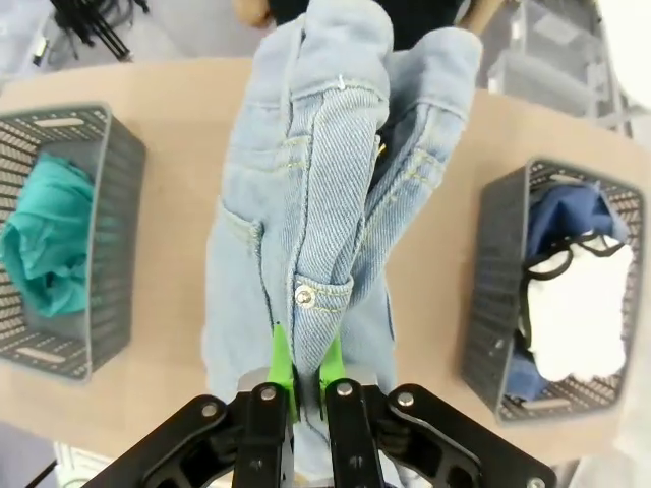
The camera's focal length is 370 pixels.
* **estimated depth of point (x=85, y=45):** 126 centimetres
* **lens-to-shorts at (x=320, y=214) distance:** 11 centimetres
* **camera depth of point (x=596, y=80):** 137 centimetres
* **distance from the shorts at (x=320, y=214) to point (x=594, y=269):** 40 centimetres
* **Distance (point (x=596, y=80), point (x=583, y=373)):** 177 centimetres
